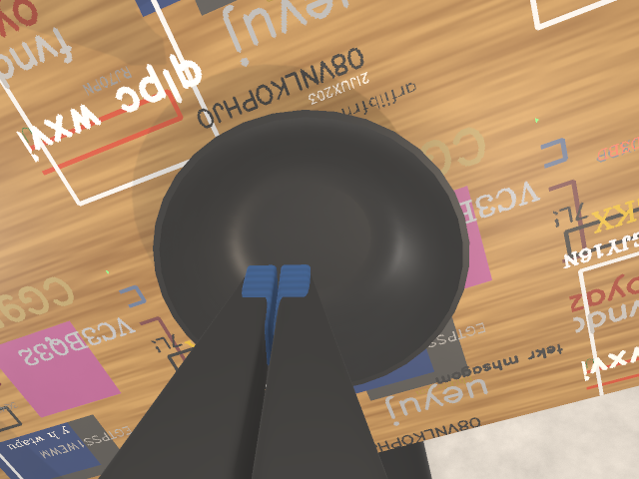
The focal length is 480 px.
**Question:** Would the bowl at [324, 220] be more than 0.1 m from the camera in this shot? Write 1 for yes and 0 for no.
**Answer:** 1

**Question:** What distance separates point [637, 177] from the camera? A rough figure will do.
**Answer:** About 0.24 m

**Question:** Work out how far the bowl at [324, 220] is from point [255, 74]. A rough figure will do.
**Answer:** About 0.08 m

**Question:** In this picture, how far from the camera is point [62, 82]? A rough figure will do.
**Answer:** About 0.23 m

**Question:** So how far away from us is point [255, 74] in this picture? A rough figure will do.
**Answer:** About 0.22 m

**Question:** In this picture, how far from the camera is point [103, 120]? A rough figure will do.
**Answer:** About 0.23 m

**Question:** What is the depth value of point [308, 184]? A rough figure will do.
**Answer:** About 0.24 m

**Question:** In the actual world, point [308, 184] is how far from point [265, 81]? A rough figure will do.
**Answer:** About 0.05 m

